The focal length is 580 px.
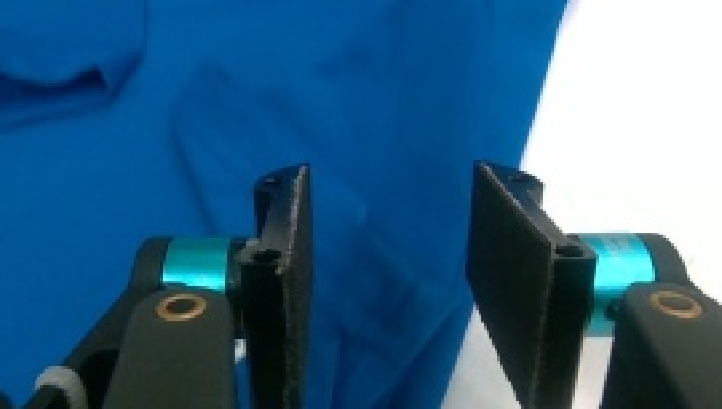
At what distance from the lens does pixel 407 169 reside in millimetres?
164

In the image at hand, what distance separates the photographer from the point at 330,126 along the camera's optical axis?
0.177m

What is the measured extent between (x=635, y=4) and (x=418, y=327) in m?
0.121

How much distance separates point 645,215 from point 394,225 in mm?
63

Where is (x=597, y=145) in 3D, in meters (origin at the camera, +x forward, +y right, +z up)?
(0.160, 0.063, 0.016)

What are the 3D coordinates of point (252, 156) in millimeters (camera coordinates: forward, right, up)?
(178, -33, 15)

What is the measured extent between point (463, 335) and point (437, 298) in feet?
0.036

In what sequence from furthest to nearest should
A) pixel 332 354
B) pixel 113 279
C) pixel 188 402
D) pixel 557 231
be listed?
1. pixel 113 279
2. pixel 332 354
3. pixel 557 231
4. pixel 188 402

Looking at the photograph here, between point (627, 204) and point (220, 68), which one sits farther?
point (220, 68)

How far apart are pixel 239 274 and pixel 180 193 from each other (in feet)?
0.337

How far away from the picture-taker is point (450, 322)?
14.1 centimetres

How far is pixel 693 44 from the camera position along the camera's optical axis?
0.557 feet

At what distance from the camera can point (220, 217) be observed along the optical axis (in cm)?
16.9

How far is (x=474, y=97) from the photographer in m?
0.170

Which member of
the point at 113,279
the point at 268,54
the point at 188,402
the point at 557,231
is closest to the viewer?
the point at 188,402

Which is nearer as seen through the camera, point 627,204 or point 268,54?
point 627,204

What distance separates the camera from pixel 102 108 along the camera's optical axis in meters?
0.204

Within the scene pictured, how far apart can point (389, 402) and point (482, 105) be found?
8.6 centimetres

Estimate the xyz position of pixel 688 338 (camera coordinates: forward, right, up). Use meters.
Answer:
(0.065, 0.036, -0.015)

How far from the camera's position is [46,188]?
0.630 ft

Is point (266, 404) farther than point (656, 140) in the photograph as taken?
No

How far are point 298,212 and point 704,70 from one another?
0.133 metres

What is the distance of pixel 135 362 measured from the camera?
6.1 centimetres
